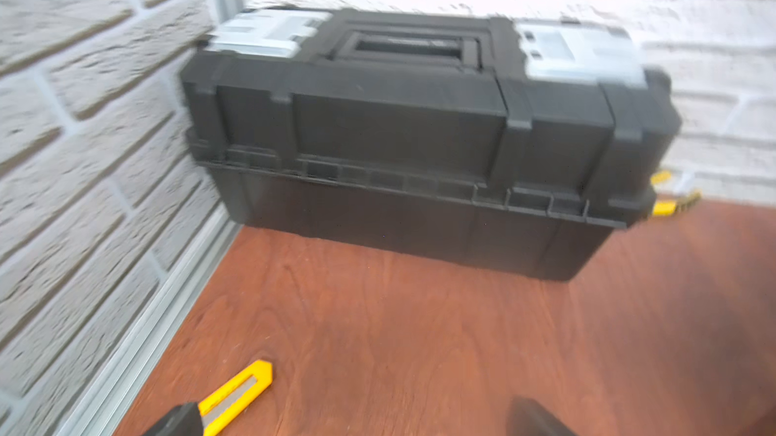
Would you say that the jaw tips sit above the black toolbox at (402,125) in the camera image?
No.

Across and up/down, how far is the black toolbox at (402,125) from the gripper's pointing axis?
To center the black toolbox at (402,125) on the tool axis, the gripper moves 3.7cm right and 3.4cm up.

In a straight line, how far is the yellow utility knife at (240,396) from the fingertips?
The fingertips are 22.5cm from the yellow utility knife at (240,396).

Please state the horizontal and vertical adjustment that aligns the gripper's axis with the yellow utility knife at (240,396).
In the end effector's frame, pointing the fingers straight at the yellow utility knife at (240,396) calls for a shift of 9.9cm left and 15.9cm down.

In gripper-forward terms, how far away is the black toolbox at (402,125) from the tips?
21.2cm along the approach axis.

